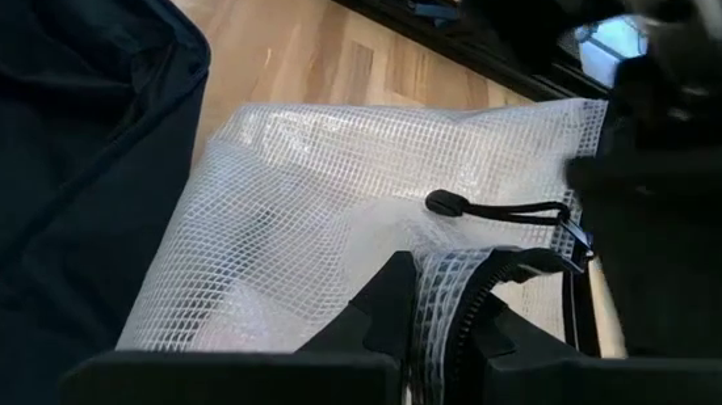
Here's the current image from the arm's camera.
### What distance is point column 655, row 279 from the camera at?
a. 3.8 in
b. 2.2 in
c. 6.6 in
a.

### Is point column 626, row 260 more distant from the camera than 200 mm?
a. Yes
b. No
b.

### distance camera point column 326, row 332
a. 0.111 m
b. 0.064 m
b.

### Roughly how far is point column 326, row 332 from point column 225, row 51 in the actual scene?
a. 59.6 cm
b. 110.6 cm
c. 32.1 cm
c.

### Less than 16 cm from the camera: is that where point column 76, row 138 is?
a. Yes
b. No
b.

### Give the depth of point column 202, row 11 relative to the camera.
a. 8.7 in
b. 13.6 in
b.

